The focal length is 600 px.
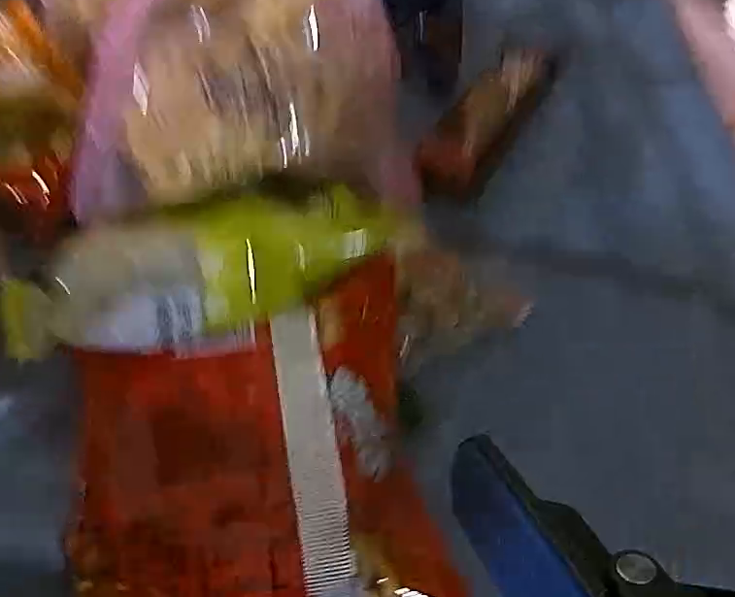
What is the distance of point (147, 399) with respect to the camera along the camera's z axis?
12.6cm

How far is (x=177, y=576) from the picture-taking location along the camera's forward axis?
0.113m

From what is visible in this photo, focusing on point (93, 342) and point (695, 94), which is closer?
point (93, 342)

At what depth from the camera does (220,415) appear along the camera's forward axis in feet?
0.419

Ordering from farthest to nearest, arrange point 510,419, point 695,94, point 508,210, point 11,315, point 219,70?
1. point 695,94
2. point 508,210
3. point 510,419
4. point 219,70
5. point 11,315

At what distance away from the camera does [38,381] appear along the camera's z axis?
14.9 cm

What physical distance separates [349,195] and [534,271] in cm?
8.6

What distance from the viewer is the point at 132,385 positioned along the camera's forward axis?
0.417ft

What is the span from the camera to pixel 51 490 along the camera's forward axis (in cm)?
13.6

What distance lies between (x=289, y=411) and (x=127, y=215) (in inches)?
2.87

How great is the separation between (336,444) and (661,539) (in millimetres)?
130

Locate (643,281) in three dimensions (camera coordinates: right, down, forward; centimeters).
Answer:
(11.7, -0.5, 23.1)

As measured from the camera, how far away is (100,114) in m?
0.150

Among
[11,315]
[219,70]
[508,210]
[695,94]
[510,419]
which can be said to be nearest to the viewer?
[11,315]

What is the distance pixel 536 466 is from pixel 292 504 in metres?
0.089

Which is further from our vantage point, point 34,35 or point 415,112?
point 415,112

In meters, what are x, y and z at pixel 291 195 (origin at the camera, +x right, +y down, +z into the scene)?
(-0.020, -0.028, 0.161)

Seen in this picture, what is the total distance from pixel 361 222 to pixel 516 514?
92 mm

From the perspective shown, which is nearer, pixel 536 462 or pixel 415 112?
pixel 536 462

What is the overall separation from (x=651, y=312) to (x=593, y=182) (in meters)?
0.065

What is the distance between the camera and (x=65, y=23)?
6.58 inches

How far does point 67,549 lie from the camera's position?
11.3cm

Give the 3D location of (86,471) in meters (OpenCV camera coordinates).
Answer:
(-0.060, 0.040, 0.118)
